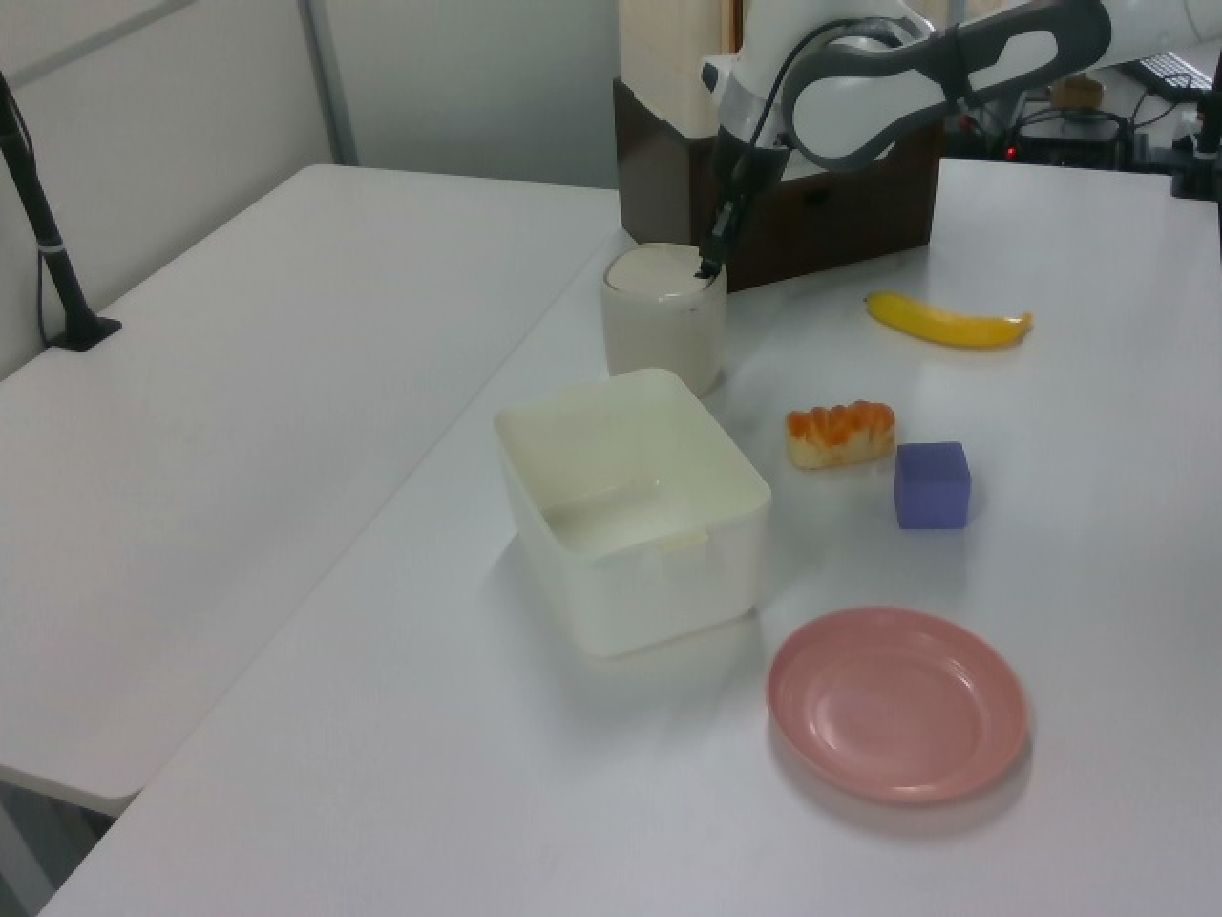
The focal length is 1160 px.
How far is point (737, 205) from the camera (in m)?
1.149
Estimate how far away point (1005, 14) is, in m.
0.870
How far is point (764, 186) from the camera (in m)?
1.137
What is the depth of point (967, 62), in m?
0.887
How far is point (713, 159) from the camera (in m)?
1.147
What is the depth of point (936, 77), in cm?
90.1
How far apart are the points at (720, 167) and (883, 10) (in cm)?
21.4
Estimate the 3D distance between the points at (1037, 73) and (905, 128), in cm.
10.6
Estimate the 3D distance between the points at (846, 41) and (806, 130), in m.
0.082
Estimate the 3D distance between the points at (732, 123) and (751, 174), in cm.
5.5
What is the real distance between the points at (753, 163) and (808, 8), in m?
0.161
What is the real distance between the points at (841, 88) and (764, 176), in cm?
20.1
